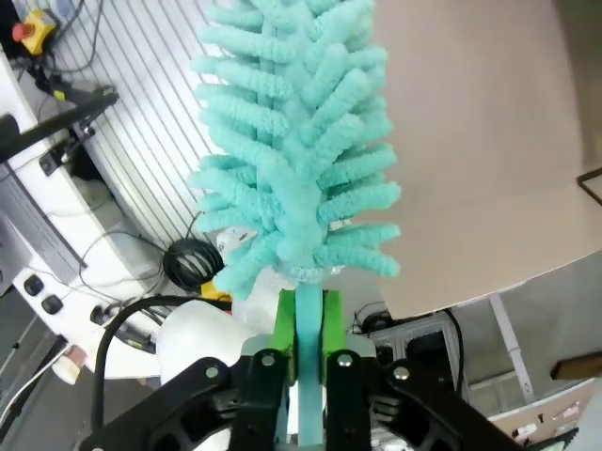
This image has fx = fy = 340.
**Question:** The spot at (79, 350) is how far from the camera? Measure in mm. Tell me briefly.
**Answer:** Maybe 873 millimeters.

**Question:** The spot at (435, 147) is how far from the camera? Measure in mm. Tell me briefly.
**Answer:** Maybe 444 millimeters.

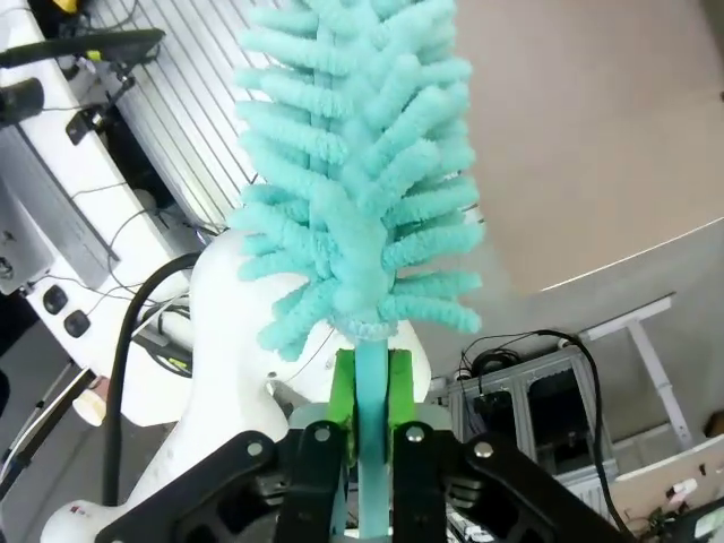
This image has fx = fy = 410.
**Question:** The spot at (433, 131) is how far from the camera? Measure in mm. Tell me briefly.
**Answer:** Maybe 99 millimeters.

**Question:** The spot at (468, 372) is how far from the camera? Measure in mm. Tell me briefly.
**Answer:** Maybe 1785 millimeters.

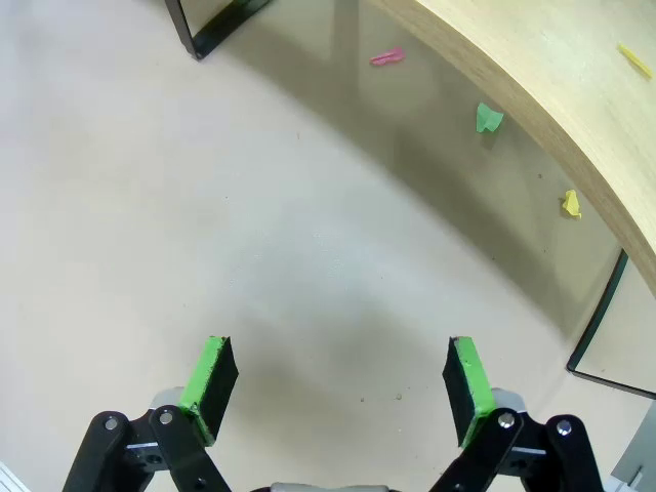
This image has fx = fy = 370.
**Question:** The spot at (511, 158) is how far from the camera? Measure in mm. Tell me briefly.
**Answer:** Maybe 264 millimeters.

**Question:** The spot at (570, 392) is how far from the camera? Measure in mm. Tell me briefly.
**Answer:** Maybe 261 millimeters.

